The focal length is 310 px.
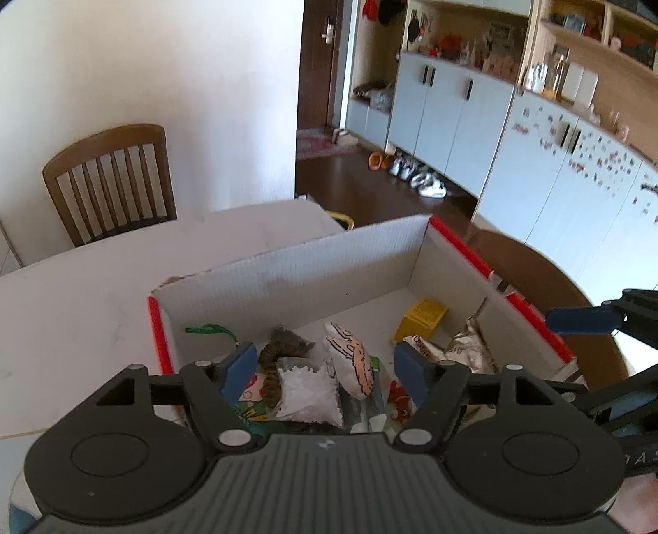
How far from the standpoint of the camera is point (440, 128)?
183.7 cm

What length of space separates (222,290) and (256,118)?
1.009 meters

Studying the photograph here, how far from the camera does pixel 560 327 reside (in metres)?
0.167

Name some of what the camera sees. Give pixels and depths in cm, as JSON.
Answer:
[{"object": "desk", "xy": [82, 312], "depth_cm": 30.2}]

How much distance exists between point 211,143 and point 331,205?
1.014 metres

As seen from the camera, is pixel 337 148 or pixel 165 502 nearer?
pixel 165 502

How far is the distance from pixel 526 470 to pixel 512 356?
0.828ft

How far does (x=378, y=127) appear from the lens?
93.88 inches

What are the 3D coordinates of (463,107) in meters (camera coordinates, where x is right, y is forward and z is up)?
(0.875, 1.601, 1.064)

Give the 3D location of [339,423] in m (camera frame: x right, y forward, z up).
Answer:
(0.010, 0.204, -0.107)

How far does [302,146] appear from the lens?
2.503 m

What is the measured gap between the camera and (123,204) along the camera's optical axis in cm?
89.7

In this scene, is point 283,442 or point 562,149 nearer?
point 283,442

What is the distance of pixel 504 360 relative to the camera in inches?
10.18

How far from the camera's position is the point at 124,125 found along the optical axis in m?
0.779

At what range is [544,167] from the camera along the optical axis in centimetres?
128.3

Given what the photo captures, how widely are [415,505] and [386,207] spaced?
6.592 feet

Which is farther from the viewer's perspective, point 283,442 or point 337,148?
point 337,148
